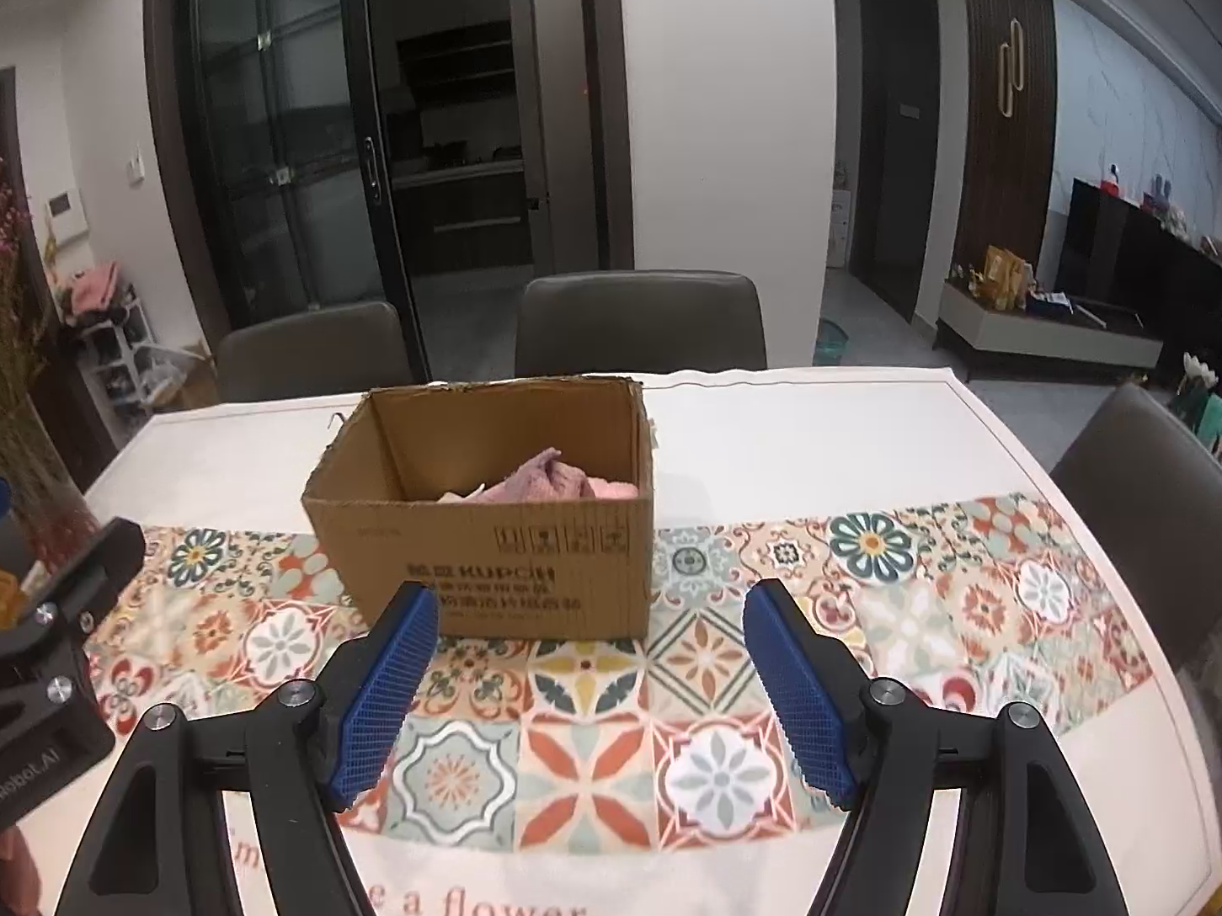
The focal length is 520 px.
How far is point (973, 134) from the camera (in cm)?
161.9
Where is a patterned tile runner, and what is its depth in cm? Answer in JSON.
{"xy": [582, 711], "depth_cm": 34.1}
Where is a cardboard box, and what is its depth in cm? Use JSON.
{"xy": [490, 508], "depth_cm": 30.0}
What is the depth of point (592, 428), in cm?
43.8
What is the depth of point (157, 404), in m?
1.41
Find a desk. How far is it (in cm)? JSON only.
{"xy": [793, 424], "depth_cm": 60.5}
